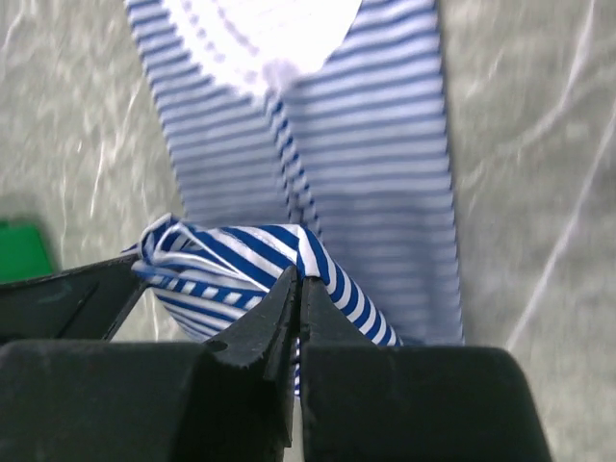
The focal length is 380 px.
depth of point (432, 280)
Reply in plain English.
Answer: Roughly 22.4 centimeters from the viewpoint.
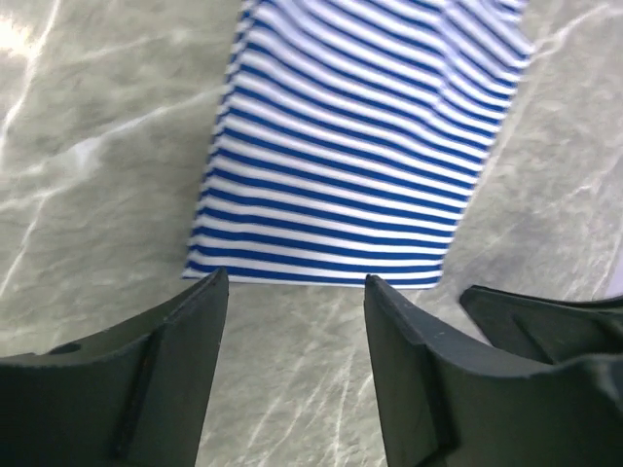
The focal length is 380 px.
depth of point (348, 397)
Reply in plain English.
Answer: Roughly 30.6 centimeters from the viewpoint.
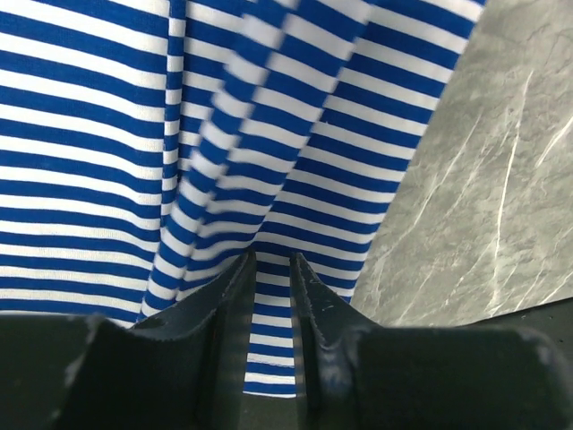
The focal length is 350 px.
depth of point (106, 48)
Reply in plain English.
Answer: Roughly 10.5 centimeters from the viewpoint.
